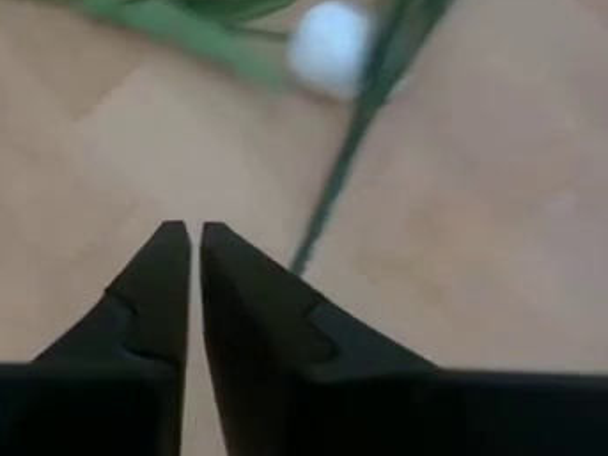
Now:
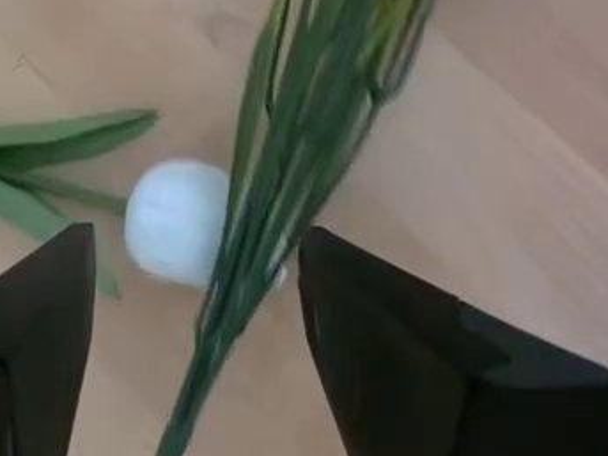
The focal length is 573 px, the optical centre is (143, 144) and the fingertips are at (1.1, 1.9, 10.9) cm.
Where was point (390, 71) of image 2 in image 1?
out of view
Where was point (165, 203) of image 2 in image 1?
[320, 29]
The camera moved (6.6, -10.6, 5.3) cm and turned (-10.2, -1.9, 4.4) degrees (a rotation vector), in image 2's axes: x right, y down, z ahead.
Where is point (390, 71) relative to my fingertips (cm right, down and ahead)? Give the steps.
Match in image 1: out of view, so can't triangulate
Depth: about 16.0 cm
Right of the camera = (x - centre x) * depth / focal length = (390 - 143) * 16.0 / 573 = 6.9 cm
Down from the camera = (y - centre y) * depth / focal length = (71 - 144) * 16.0 / 573 = -2.0 cm
Offset = (right, down, depth) - fingertips = (6.9, -2.0, 16.0) - (1.1, 1.9, 10.9) = (5.8, -3.9, 5.1) cm
Would closing now pinch that exact spot? no
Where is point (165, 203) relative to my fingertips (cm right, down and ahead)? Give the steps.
Match in image 1: (320, 29)
Lens distortion: small
Corrected for the turn = (320, 29) rotated by (10.2, 1.9, -4.4) degrees = (338, -99)
Disparity in y = -99 - 203 = -302 px
Pixels from centre = -99 - 144 = -243 px
Depth = (focal length * move down - pixels from centre * move ahead) / disparity = (573 * (-10.6) - (-243) * 5.3) / (-302) = (-6073.8 - (-1287.9)) / (-302) = -4785.9 / (-302) = 15.8 cm
Right of the camera = (x - centre x) * depth / focal length = (165 - 143) * 15.8 / 573 = 0.6 cm
Down from the camera = (y - centre y) * depth / focal length = (203 - 144) * 15.8 / 573 = 1.6 cm
Offset = (right, down, depth) - fingertips = (0.6, 1.6, 15.8) - (1.1, 1.9, 10.9) = (-0.5, -0.3, 4.9) cm
Would closing now pinch that exact spot? no
